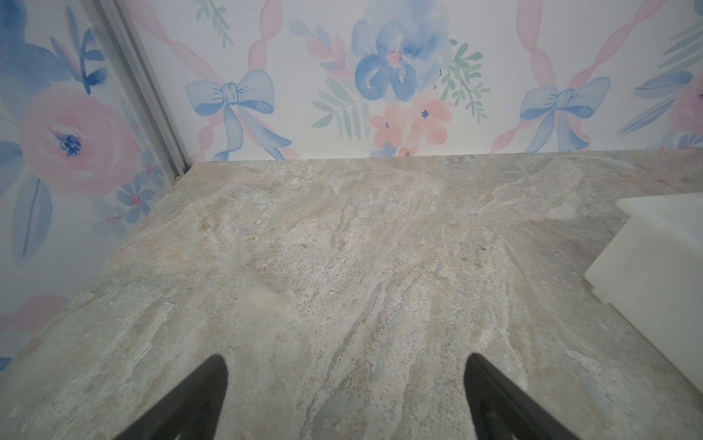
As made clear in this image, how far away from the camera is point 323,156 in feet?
1.442

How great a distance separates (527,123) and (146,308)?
1.919 feet

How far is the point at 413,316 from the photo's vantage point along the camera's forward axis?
0.670ft

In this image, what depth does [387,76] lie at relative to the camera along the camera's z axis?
15.11 inches

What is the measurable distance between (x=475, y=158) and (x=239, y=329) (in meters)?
0.408

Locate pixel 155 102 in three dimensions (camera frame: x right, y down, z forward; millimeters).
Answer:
(-299, -171, 380)

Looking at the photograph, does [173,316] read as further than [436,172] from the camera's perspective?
No

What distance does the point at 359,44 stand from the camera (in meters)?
0.361

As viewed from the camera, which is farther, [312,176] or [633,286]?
[312,176]

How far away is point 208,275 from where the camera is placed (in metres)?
0.242

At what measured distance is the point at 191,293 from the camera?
22.7 cm

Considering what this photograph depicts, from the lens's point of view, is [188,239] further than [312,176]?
No

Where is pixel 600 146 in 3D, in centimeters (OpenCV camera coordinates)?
(47.0, -13.0, 45.7)

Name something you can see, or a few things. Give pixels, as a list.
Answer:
- bin [646,259]

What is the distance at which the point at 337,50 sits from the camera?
1.193 ft

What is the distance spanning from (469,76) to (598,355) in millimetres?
371

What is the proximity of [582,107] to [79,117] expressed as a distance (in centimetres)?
74.0

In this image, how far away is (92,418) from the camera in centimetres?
15.8
